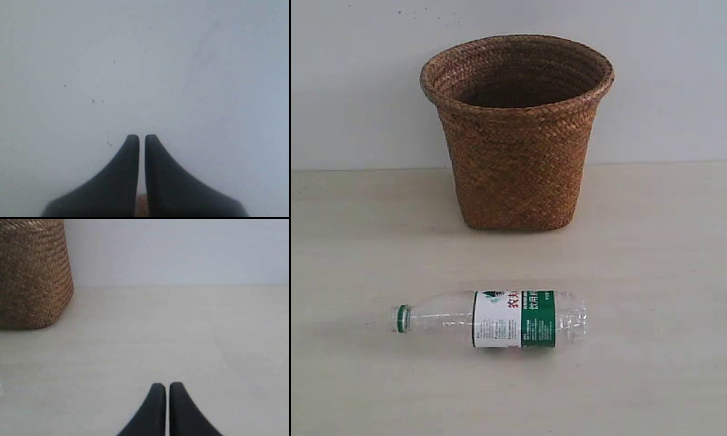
The basket at (32, 273) — how much sideways and how much up or down to line up in inches? Just the number. Use signs: + is right and down. Answer: (-8.9, -0.3)
What's the camera depth reading for the basket at (32, 273) in inches? Just the number. Answer: 17.6
